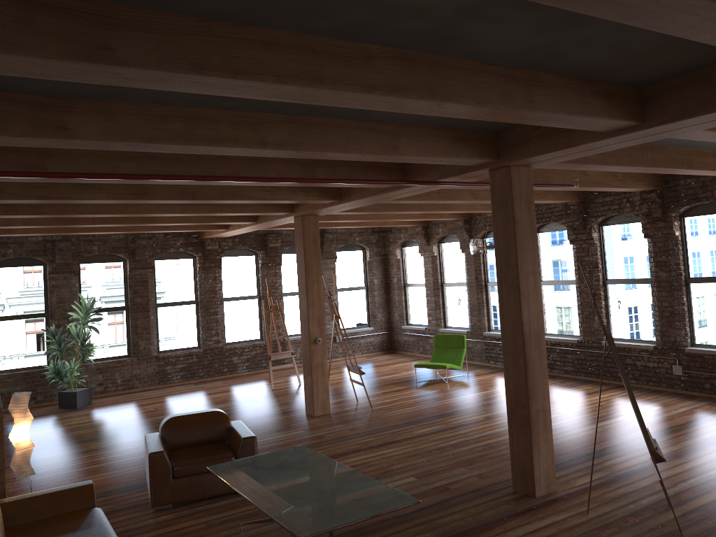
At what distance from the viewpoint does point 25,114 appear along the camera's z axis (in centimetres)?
372

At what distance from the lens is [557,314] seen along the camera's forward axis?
11621 millimetres

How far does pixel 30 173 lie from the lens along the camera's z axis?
175 inches

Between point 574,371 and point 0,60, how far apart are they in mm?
10631

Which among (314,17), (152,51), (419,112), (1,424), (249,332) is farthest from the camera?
(249,332)

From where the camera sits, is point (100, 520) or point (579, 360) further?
point (579, 360)

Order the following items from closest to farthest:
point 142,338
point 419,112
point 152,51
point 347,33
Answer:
point 152,51
point 347,33
point 419,112
point 142,338

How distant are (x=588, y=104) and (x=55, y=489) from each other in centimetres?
509

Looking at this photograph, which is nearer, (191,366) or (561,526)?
(561,526)

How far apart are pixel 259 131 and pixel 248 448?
346cm

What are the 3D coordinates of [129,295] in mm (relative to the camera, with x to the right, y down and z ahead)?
(-4730, 1151, 12835)

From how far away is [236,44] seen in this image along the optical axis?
9.46 ft

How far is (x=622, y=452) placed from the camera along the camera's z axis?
6839 mm

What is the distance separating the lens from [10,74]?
2.62 m

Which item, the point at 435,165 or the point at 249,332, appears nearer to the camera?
the point at 435,165

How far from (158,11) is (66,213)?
5.88m

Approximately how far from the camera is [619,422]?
26.3ft

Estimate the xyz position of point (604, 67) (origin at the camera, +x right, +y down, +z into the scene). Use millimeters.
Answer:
(1577, -1103, 3963)

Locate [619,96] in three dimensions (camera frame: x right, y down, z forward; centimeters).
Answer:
(185, -101, 437)

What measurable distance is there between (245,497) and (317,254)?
5295 mm

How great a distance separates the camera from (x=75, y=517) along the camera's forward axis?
15.9 ft

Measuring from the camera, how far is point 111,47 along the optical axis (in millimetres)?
2589

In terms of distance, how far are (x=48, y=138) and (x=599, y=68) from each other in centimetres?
349
